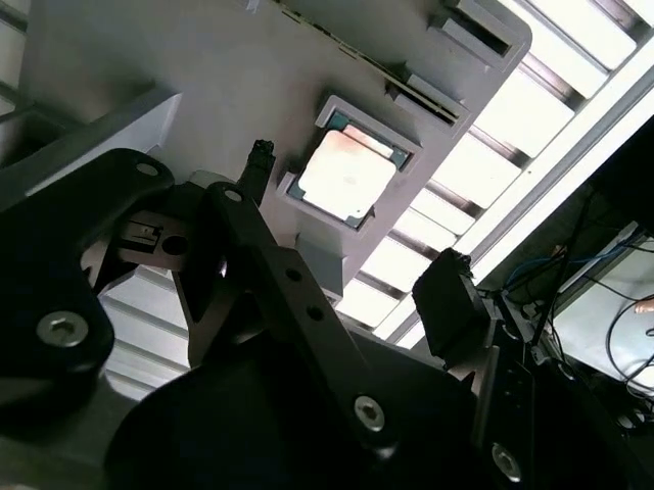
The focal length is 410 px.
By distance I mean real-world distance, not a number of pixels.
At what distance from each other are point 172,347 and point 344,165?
0.212 metres

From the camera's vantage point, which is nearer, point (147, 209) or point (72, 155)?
point (147, 209)

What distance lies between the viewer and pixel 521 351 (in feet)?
0.356

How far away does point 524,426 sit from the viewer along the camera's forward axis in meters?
0.077

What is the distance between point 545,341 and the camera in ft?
3.608

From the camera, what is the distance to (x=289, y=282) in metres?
0.083

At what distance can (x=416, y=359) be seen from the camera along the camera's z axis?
0.090m

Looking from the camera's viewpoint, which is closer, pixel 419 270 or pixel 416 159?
pixel 416 159

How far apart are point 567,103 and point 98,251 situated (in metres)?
0.239

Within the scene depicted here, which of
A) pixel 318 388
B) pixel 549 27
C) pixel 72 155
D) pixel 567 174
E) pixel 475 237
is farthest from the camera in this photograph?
pixel 475 237

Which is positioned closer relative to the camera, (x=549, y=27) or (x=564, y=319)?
(x=549, y=27)

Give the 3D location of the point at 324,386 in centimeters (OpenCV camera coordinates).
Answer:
(0.0, 2.3, 6.4)

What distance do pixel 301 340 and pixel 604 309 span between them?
4.686 ft

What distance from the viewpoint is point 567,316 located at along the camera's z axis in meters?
1.226

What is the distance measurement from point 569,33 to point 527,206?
9.7 centimetres

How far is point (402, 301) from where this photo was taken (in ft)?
0.970

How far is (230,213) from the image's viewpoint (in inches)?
3.91

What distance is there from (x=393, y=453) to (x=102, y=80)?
228 mm

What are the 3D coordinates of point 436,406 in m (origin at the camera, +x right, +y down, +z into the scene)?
(0.022, 0.032, 0.079)

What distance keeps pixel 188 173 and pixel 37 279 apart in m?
0.183

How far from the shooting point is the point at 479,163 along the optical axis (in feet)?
0.774

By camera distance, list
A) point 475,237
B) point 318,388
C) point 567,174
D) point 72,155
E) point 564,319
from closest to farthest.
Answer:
point 318,388, point 72,155, point 567,174, point 475,237, point 564,319

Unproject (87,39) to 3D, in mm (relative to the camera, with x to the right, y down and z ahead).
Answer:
(-118, -101, 199)
